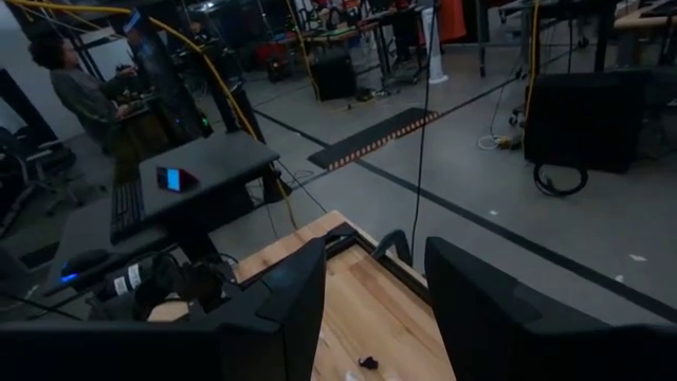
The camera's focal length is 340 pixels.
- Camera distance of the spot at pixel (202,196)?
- 3.5 ft
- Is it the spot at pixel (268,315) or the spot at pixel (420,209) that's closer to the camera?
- The spot at pixel (268,315)
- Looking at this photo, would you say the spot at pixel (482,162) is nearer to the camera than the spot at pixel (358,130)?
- Yes
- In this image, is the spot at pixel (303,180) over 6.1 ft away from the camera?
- Yes
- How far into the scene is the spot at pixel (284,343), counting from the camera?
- 0.2 ft
